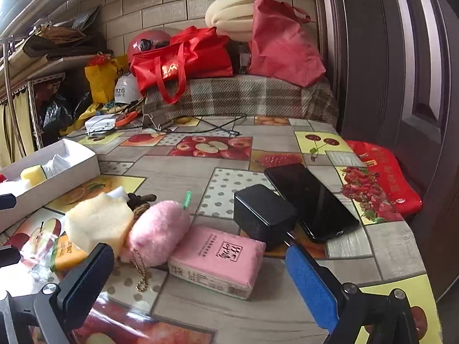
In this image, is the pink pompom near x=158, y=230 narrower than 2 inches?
yes
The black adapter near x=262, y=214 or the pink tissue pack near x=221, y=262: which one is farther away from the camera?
the black adapter
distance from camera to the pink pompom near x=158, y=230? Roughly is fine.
16 centimetres
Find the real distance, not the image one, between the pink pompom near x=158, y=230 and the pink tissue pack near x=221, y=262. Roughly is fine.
6 centimetres
